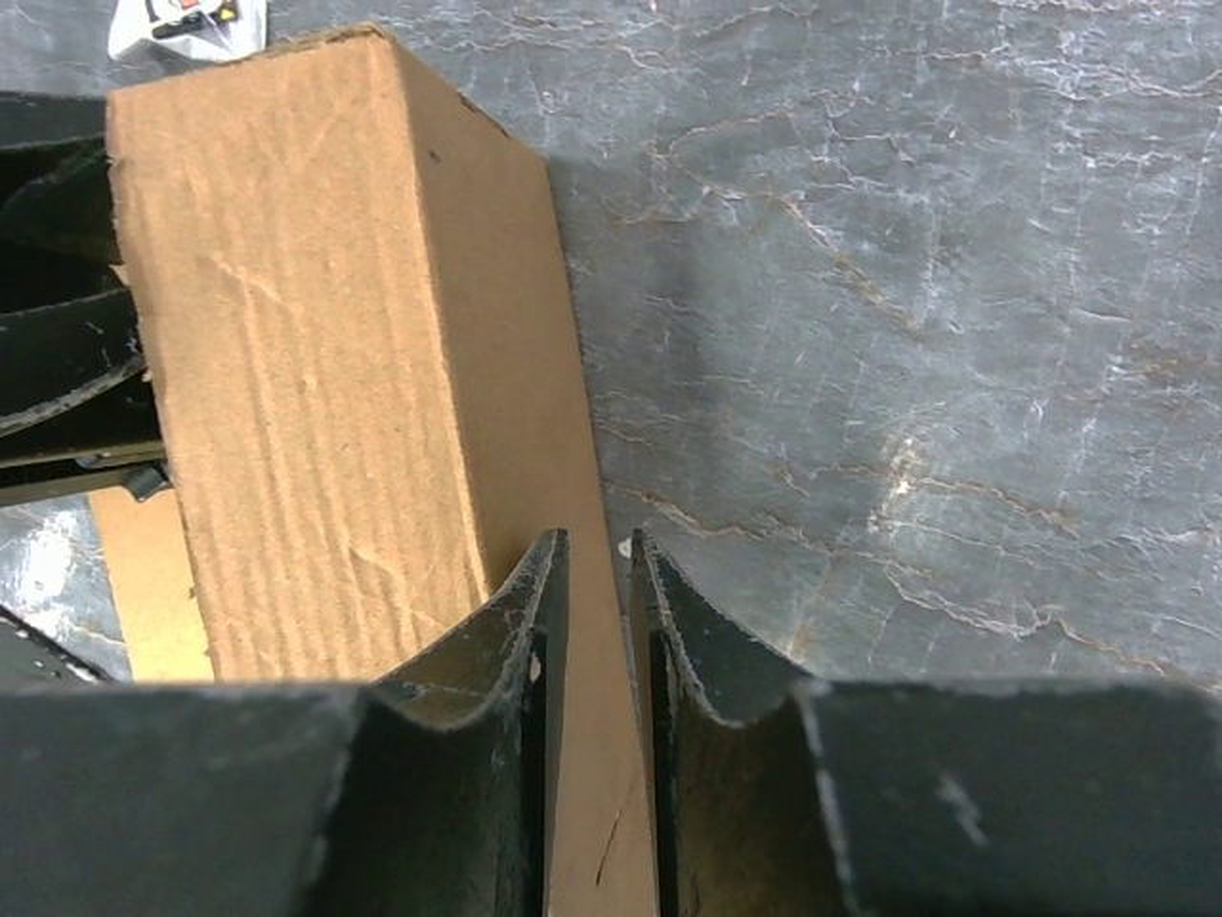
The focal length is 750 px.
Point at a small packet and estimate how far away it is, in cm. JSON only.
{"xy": [201, 29], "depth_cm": 22.3}
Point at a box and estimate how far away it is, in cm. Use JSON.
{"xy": [340, 239], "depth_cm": 12.3}
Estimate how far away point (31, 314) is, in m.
0.136
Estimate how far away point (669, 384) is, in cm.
20.8
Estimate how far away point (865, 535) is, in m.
0.199
